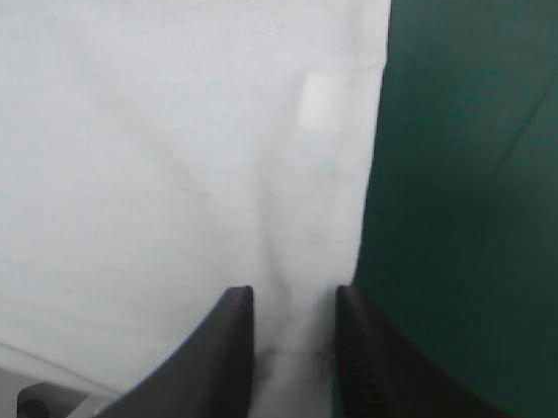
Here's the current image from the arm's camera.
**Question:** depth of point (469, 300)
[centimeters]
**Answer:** 17.2 cm

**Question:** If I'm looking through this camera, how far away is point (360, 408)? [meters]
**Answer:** 0.094 m

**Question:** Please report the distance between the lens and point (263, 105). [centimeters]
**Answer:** 15.6 cm

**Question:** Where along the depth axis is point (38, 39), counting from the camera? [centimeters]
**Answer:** 17.5 cm

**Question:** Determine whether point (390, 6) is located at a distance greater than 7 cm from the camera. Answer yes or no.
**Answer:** yes

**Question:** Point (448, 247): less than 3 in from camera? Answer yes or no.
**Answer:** no

